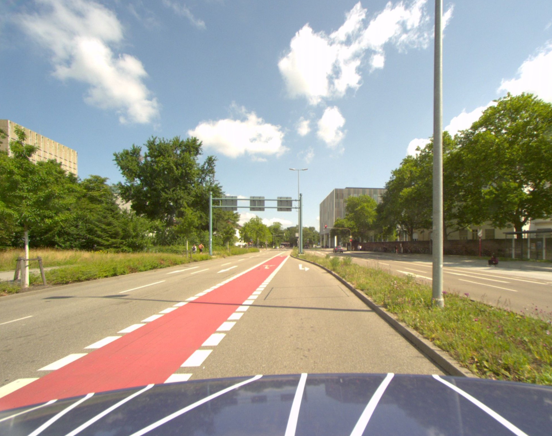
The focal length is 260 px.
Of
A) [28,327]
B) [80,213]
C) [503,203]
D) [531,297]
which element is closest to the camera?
[28,327]

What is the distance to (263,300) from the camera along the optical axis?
7788 millimetres

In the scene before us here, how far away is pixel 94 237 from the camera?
30.2 m

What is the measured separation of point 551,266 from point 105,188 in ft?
157

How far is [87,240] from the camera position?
31764 millimetres

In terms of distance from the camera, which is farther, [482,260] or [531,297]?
[482,260]

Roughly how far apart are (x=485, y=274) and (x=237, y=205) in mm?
25161

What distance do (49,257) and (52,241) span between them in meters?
14.1

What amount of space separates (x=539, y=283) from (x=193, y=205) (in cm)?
4090

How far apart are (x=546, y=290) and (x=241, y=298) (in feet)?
36.1

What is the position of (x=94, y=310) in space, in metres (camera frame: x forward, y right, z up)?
(7.50, -4.98, -2.61)

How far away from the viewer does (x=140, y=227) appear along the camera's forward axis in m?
31.4

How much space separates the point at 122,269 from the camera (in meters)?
14.9

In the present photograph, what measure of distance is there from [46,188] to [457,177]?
38.6 m

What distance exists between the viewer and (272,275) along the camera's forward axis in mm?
14006

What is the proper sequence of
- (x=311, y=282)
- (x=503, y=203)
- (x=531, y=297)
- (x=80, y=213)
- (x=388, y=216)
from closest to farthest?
(x=531, y=297) → (x=311, y=282) → (x=503, y=203) → (x=80, y=213) → (x=388, y=216)

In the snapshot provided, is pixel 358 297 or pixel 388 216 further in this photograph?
pixel 388 216

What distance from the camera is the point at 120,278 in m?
14.2

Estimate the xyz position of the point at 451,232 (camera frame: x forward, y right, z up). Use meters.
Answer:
(35.89, 26.68, -2.08)

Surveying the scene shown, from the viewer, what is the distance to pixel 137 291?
34.8 feet

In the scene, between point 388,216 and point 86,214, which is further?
point 388,216

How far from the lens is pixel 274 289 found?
9.71 metres

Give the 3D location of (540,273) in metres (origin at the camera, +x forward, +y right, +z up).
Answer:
(13.33, 15.94, -3.27)
